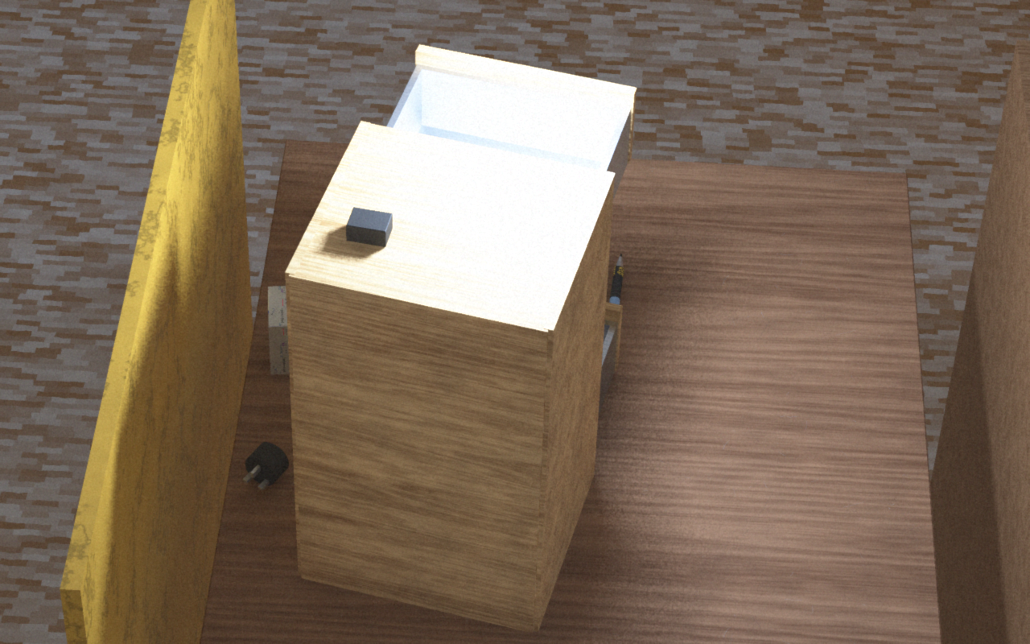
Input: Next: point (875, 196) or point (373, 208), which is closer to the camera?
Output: Point (373, 208).
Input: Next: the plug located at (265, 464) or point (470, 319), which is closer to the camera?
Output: Point (470, 319).
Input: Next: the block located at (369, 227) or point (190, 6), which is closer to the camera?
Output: The block located at (369, 227).
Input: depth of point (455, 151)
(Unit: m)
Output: ~3.02 metres.
